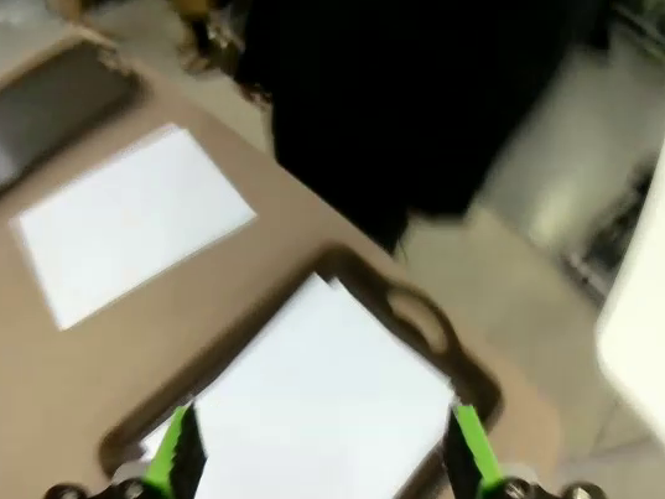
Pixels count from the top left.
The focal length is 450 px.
Question: Tell me the distance between the camera and the surface at (611, 443).
A) 2.348 m B) 1.367 m
Answer: B) 1.367 m

Question: In terms of distance from the camera, does the surface at (456, 310) exceed the surface at (434, 391)?
A) Yes B) No
Answer: A) Yes

Question: What is the distance between the camera and the surface at (601, 348)?
A) 0.215 m B) 0.957 m C) 0.582 m D) 0.354 m
Answer: C) 0.582 m

